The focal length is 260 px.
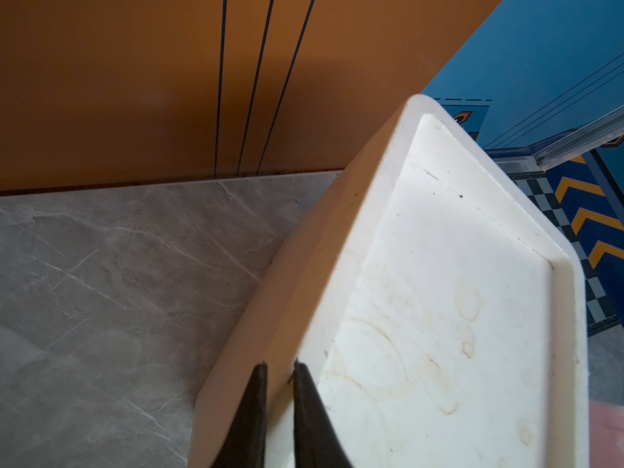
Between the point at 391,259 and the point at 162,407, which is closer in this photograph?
the point at 391,259

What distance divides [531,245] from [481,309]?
3.28 inches

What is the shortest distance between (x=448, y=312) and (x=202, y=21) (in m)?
0.28

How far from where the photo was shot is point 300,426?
0.07 metres

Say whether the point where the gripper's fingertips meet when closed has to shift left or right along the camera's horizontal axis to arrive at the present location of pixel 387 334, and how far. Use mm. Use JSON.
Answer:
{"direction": "right", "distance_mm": 54}

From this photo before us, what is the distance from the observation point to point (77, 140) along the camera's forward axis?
10.50 inches

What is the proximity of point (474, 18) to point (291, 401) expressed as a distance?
38.4cm

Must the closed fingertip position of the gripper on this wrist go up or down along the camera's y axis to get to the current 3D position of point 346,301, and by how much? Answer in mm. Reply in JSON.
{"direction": "up", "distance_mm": 22}

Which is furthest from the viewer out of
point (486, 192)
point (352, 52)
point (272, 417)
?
point (352, 52)

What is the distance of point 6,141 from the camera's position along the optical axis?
0.782ft

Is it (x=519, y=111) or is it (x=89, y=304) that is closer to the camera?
(x=89, y=304)

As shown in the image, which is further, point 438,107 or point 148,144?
point 148,144

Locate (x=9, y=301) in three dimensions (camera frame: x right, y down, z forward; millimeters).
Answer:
(-349, 73, 267)

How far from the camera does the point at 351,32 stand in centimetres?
26.4

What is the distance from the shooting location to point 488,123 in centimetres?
55.2

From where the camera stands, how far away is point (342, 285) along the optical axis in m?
0.12

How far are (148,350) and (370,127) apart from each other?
0.43m

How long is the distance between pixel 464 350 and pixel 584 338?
105 mm

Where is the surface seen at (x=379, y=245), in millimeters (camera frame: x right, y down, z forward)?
(42, 7, 177)

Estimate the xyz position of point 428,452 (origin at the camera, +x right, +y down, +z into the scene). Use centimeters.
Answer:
(6.0, 10.8, 14.8)

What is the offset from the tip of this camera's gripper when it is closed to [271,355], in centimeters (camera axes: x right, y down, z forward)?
(-0.8, 0.1, 1.9)

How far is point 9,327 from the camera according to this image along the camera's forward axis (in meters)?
0.26

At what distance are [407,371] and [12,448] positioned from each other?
0.39 meters

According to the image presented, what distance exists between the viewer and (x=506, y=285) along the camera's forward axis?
21.3 cm

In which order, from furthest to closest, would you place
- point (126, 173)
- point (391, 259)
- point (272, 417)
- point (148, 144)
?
point (126, 173) → point (148, 144) → point (391, 259) → point (272, 417)

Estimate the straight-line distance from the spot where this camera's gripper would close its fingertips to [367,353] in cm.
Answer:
6.9

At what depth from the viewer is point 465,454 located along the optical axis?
6.18 inches
